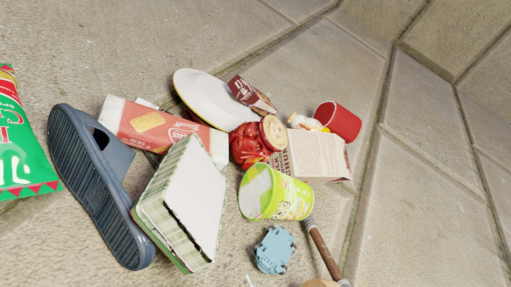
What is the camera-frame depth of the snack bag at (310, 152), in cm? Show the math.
Opposite edges: (268, 161), (350, 170)
Real span across the line of sight ~ 17.4 cm
Span in pixels = sqrt((350 - 268)**2 + (170 - 161)**2) = 82 px
Focal length ~ 370 px
Depth = focal length * real span / span in pixels = 370 * 17.4 / 82 = 78.5 cm
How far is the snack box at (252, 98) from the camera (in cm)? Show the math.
Opposite edges: (229, 81), (274, 115)
Real span across the line of sight ~ 13.2 cm
Span in pixels = sqrt((274 - 229)**2 + (115 - 81)**2) = 56 px
Depth = focal length * real span / span in pixels = 370 * 13.2 / 56 = 87.2 cm
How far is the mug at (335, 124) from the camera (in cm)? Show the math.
Opposite edges: (318, 106), (358, 134)
Real span across the line of sight ~ 13.0 cm
Span in pixels = sqrt((358 - 318)**2 + (134 - 106)**2) = 49 px
Depth = focal length * real span / span in pixels = 370 * 13.0 / 49 = 98.2 cm
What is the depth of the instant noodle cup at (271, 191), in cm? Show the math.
Opposite edges: (237, 195), (314, 195)
Real span across the line of sight ~ 13.4 cm
Span in pixels = 314 - 237 = 77 px
Depth = focal length * real span / span in pixels = 370 * 13.4 / 77 = 64.4 cm
